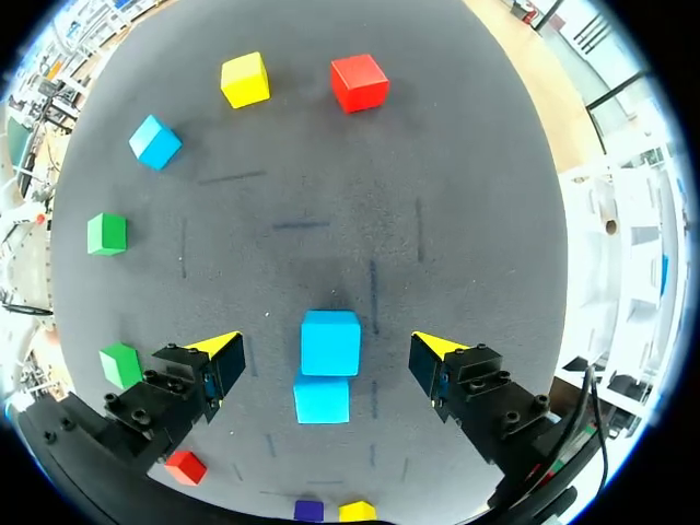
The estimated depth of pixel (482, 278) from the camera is 0.14 m.
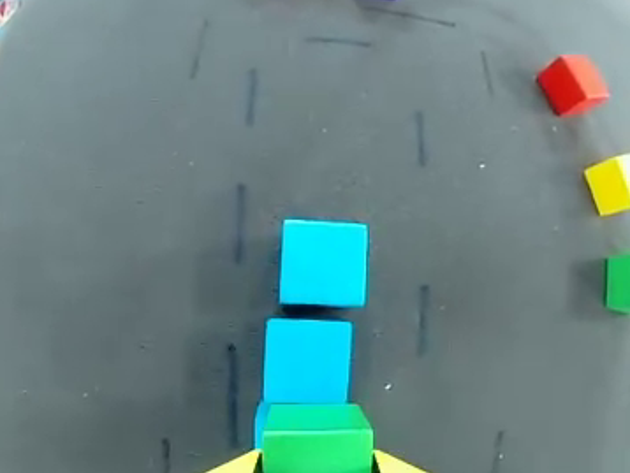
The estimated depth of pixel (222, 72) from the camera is 0.18 m.
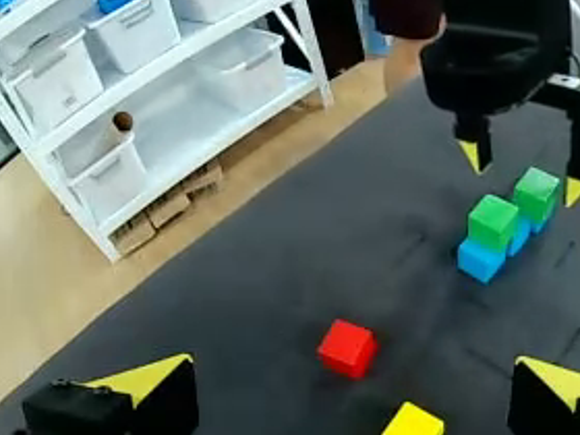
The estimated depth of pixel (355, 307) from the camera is 0.36 m.
